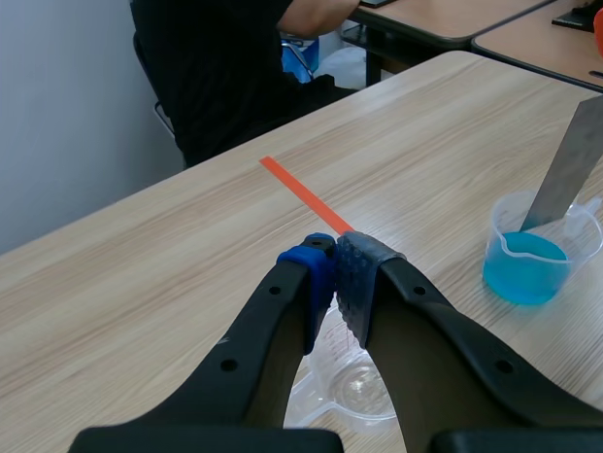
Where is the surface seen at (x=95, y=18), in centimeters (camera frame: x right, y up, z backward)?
(-47.2, 47.6, -88.0)

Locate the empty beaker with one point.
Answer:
(353, 376)

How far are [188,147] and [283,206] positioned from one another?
0.504m

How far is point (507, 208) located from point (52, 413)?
491 mm

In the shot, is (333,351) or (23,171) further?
(23,171)

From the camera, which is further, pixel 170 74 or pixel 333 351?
pixel 170 74

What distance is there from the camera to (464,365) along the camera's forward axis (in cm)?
6.2

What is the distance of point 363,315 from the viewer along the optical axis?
0.093m

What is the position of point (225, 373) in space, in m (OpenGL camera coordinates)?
(-0.013, -0.025, -0.063)

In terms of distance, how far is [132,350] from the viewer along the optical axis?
403 millimetres

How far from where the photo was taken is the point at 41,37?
2.524ft

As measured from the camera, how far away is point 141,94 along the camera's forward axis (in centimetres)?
103.6

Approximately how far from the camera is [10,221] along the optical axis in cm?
72.3

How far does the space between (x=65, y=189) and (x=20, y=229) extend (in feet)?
0.452

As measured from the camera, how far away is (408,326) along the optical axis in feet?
0.256

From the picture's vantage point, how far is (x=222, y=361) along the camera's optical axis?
0.066m

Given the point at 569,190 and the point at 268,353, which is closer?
the point at 268,353

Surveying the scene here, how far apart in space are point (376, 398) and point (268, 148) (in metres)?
0.435
